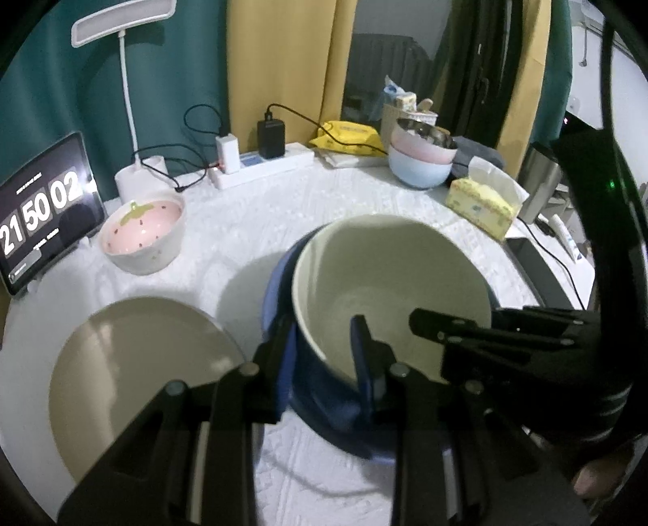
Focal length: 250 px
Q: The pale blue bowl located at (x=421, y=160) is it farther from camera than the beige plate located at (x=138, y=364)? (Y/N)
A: Y
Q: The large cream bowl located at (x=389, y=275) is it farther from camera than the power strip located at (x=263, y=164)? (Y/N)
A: N
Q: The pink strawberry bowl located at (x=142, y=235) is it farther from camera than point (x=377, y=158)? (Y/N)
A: N
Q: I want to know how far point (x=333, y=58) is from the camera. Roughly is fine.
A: Approximately 35 cm
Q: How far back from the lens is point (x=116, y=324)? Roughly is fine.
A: Approximately 17 cm
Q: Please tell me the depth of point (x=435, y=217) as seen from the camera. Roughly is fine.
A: Approximately 36 cm
